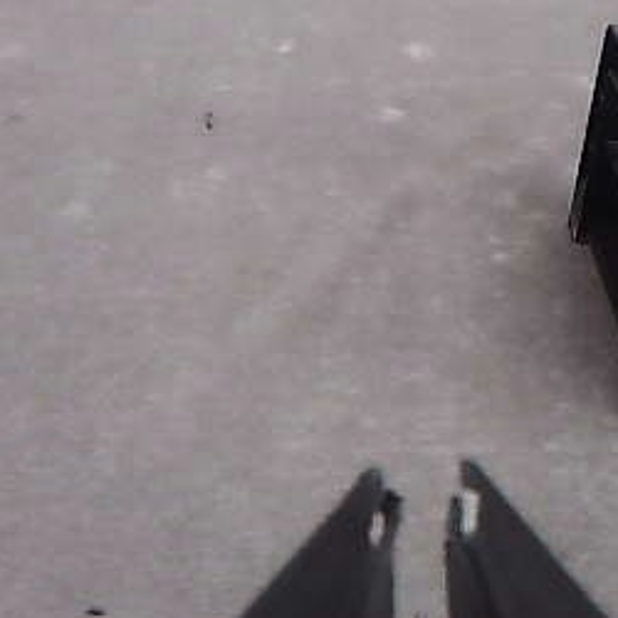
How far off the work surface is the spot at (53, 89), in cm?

It's 0.0 centimetres up.

